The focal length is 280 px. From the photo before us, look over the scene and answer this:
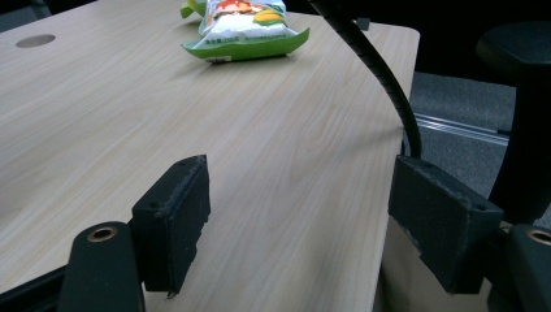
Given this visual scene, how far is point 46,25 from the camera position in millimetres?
453

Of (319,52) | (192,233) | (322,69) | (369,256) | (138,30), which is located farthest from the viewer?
(138,30)

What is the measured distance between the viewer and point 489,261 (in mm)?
71

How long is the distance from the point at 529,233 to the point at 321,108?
0.220 meters

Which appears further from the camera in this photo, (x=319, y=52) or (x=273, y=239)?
(x=319, y=52)

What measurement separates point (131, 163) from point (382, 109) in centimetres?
23.1

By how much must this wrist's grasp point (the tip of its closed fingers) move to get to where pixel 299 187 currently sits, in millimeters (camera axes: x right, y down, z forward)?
(8, 17, 92)

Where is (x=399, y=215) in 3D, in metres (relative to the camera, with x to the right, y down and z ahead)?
(0.045, 0.022, 0.101)

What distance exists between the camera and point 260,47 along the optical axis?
32.3 centimetres

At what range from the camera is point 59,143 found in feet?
0.802

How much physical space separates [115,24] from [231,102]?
0.314 meters

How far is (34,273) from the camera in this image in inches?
6.37

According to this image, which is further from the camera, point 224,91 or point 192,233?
point 224,91

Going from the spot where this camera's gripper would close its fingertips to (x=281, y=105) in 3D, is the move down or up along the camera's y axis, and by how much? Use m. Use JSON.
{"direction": "up", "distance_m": 0.056}

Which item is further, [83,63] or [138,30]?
[138,30]

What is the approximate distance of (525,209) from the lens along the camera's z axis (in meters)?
0.313

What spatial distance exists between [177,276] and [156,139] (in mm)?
189

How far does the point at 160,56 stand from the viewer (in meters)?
0.365

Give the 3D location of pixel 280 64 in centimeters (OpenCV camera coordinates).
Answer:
(0.7, -11.1, 34.3)

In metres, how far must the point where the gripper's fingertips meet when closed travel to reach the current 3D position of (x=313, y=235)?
0.079

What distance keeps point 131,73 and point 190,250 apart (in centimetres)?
31.1

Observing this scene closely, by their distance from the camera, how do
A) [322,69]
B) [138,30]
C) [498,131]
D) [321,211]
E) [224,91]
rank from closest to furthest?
[321,211] < [224,91] < [322,69] < [138,30] < [498,131]

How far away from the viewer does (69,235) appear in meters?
0.179

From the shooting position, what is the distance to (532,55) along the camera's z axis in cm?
23.1

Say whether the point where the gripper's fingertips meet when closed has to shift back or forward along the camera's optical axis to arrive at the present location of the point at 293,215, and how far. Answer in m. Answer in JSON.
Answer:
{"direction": "forward", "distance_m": 0.075}

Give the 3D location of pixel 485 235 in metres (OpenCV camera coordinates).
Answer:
(0.054, 0.021, 0.071)

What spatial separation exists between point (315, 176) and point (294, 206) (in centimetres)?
3.2
